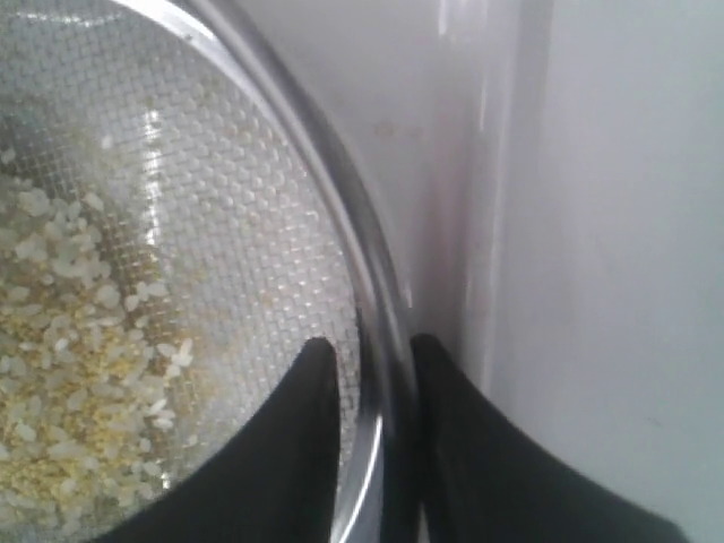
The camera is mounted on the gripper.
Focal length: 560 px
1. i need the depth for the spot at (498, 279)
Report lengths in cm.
It's roughly 13.1 centimeters from the lens.
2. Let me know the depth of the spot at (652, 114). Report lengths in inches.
I'd estimate 4.8 inches.
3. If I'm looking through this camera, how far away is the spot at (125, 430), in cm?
Its depth is about 13.3 centimeters.
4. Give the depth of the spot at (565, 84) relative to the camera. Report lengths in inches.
Somewhere near 4.9 inches.
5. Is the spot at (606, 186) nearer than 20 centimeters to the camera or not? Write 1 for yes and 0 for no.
1
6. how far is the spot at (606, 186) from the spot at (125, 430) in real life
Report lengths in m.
0.125 meters
